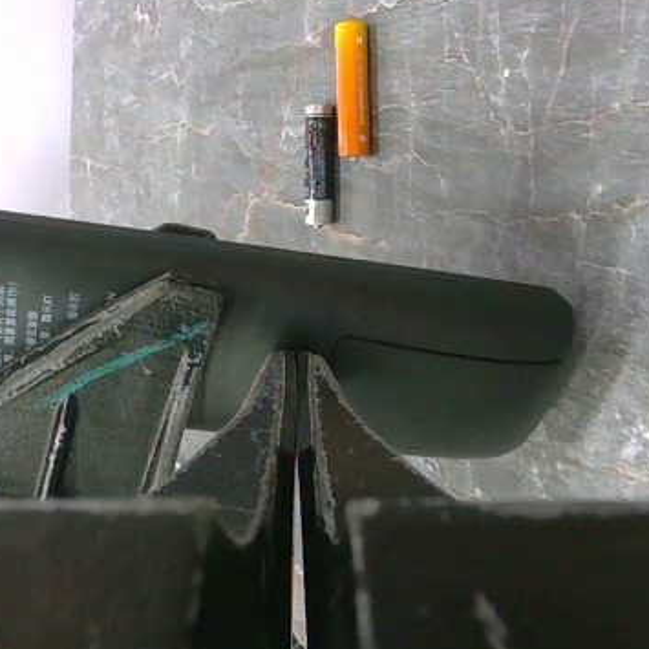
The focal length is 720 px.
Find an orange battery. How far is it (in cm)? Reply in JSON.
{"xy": [350, 86], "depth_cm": 22.8}
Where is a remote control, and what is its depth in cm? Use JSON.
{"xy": [419, 357], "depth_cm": 16.2}
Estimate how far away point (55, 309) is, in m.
0.144
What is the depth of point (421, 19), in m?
0.210
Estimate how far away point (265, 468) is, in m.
0.087
